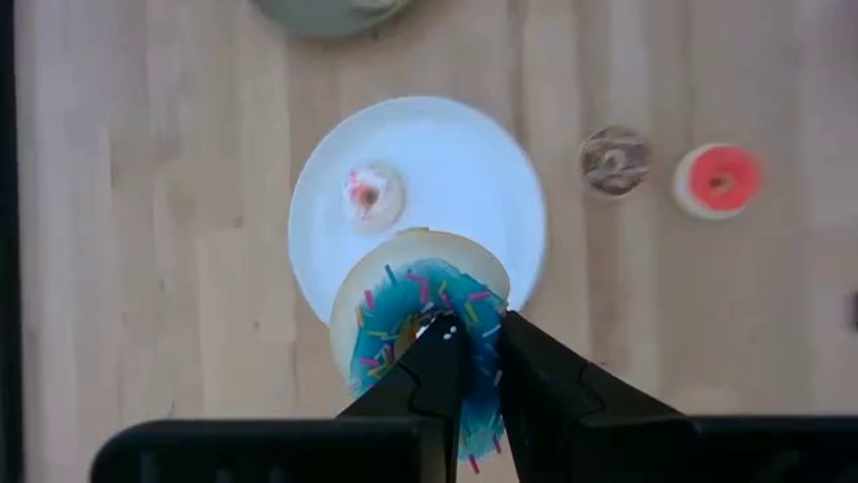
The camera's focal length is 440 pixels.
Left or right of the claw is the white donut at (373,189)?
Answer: left
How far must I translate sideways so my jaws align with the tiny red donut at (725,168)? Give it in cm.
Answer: right: 18.1 cm
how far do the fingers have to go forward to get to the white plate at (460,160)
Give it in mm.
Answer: 235 mm
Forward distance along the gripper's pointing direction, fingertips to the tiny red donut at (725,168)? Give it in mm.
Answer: 186 mm
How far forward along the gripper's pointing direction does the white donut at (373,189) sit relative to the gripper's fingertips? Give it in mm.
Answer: 231 mm
